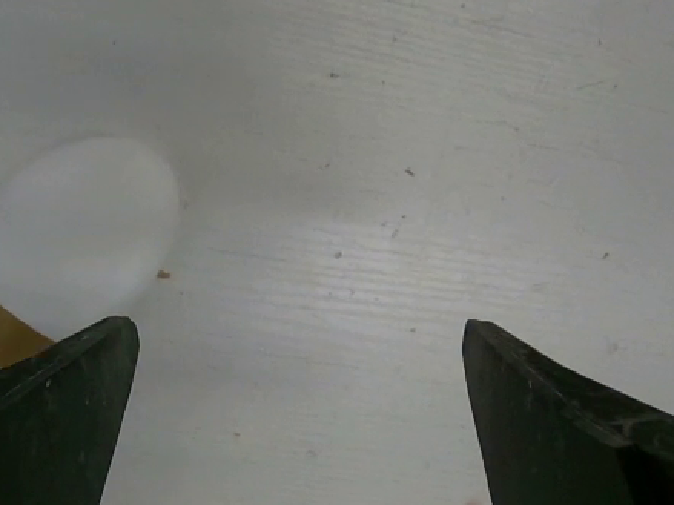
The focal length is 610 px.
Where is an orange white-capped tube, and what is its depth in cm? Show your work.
Position in the image: (69, 241)
Opposite edges: (1, 189), (122, 310)
Span in pixels = √((122 − 1)² + (310 − 189)²) = 171 px
True span ≈ 6.4 cm
Depth = focal length × true span / span in pixels = 610 × 6.4 / 171 = 22.8 cm
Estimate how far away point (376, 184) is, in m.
0.238
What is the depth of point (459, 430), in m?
0.276
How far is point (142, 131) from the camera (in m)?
0.223
